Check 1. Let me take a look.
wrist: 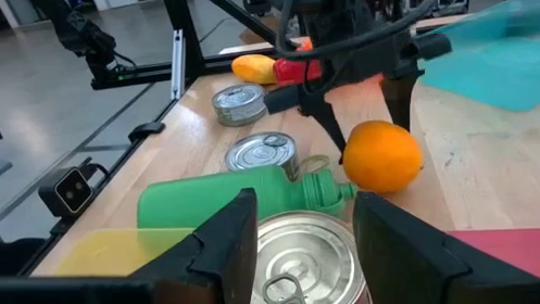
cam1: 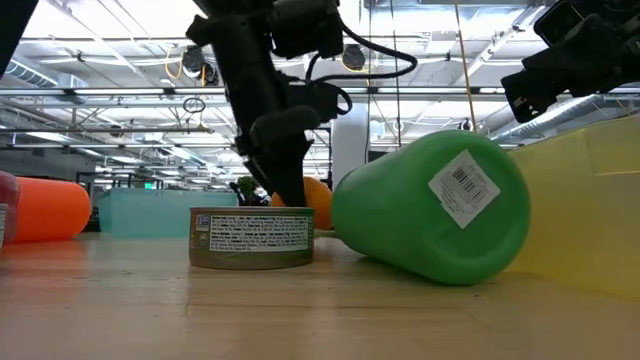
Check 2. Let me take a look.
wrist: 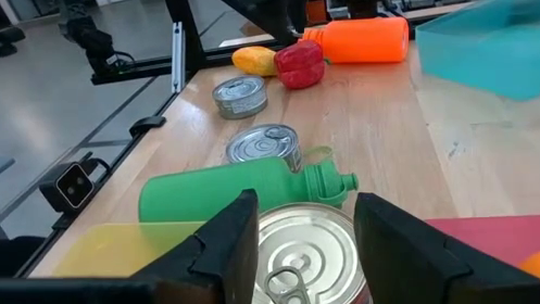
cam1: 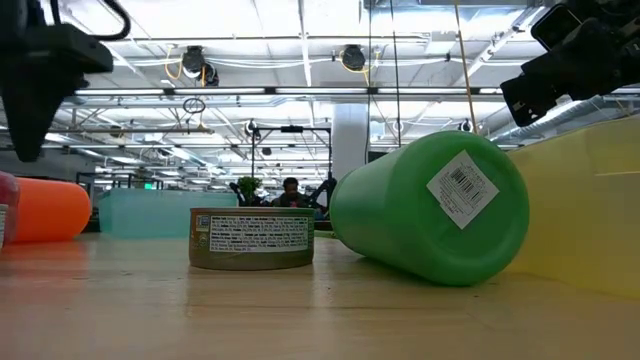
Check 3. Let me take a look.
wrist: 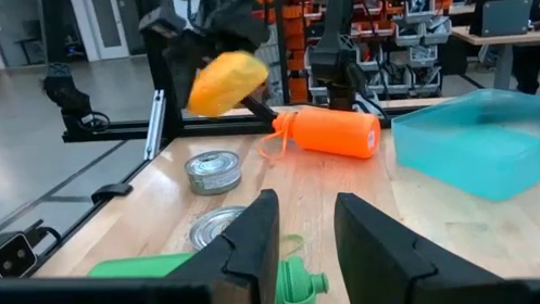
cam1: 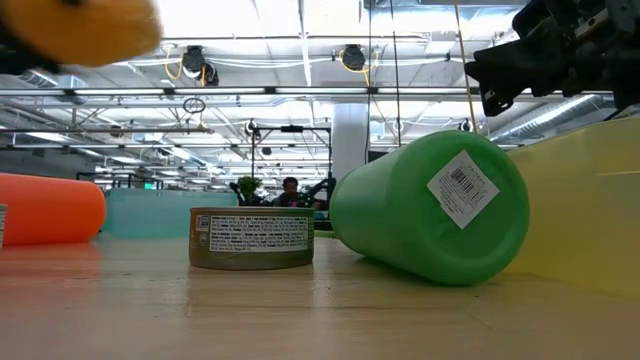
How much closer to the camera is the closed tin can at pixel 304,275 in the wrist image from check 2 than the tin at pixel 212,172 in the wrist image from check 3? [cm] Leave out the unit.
31.7

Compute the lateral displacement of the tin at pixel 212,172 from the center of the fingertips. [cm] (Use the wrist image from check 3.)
left by 9.7

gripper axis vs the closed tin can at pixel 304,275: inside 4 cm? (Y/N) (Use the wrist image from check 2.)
N

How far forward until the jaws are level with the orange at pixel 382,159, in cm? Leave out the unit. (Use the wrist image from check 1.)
19.7

